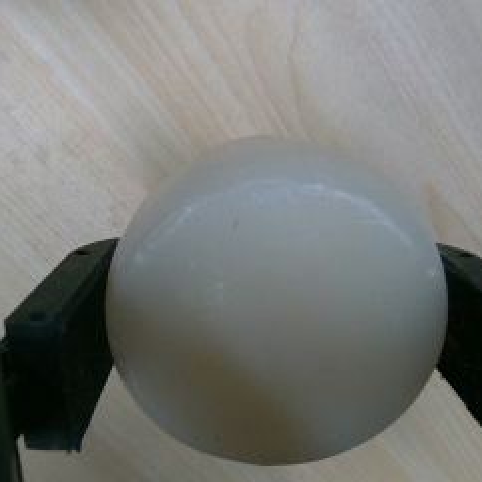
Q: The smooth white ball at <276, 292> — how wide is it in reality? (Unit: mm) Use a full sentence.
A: The width across the smooth white ball at <276, 292> works out to 62 millimetres.
